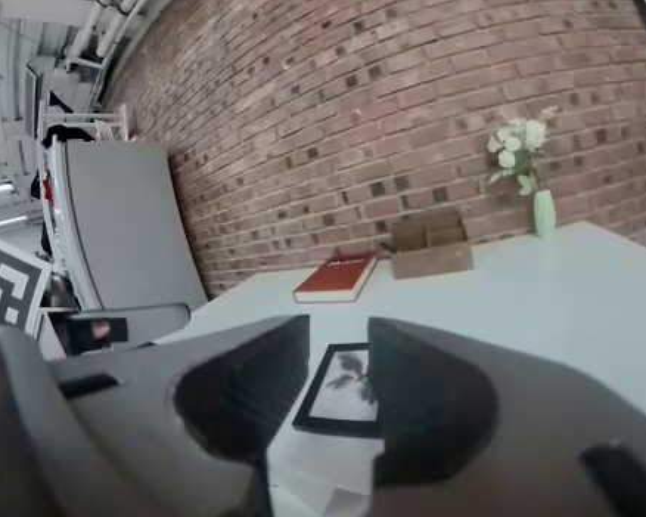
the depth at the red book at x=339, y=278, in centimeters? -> 58.3 cm.
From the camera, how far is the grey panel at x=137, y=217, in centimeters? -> 83.8 cm.
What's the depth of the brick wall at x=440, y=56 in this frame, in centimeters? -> 40.1 cm.
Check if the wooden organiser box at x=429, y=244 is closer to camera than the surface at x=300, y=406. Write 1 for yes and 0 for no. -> 0
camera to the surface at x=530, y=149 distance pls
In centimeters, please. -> 34.1 cm.
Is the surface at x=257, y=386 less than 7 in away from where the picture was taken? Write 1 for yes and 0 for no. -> 1
